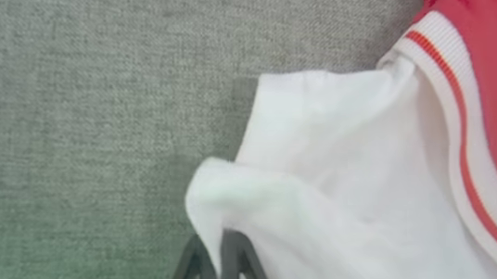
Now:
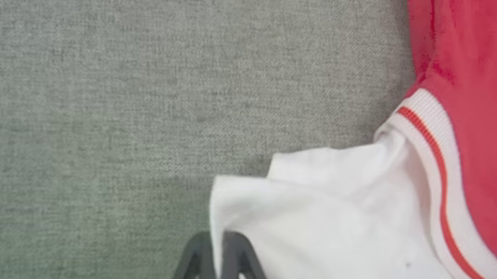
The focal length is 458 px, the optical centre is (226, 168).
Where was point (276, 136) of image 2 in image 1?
[257, 42]
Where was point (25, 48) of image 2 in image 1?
out of view
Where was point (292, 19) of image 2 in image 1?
out of view
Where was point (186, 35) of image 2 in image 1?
out of view
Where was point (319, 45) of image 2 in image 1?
out of view
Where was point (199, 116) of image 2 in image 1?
[166, 10]
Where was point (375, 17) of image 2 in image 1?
out of view
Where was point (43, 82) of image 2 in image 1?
out of view
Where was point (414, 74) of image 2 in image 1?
out of view
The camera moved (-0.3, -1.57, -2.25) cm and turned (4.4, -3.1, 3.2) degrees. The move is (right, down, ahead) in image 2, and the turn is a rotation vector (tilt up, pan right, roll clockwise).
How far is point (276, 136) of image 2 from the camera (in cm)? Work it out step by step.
In image 1: (257, 42)
Lens distortion: small
Corrected for the turn = (257, 42) rotated by (-4.4, 3.1, -3.2) degrees = (275, 76)
Parallax in y = 76 - 136 = -60 px
Pixels from centre = 76 - 168 = -92 px
Depth = (focal length * move down - pixels from centre * move ahead) / parallax = (458 * (-1.57) - (-92) * (-2.25)) / (-60) = (-719.06 - 207) / (-60) = -926.06 / (-60) = 15.4 cm
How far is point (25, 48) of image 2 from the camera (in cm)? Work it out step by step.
In image 1: out of view, so can't triangulate
Estimated depth ~ 14.8 cm
